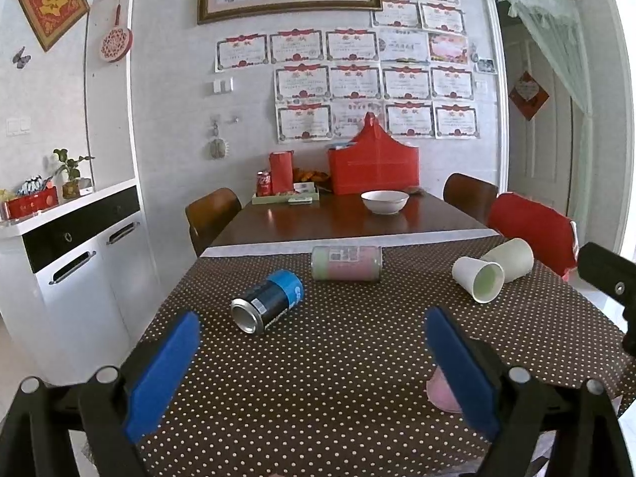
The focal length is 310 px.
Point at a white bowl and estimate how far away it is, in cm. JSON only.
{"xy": [385, 202], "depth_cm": 102.1}
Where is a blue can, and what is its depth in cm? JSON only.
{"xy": [269, 300], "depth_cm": 45.6}
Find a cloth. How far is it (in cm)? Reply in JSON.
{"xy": [309, 368], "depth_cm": 38.1}
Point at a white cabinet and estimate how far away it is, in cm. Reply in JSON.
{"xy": [75, 253], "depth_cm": 101.7}
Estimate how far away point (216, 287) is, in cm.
61.3
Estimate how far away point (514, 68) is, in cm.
198.5
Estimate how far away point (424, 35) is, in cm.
136.7
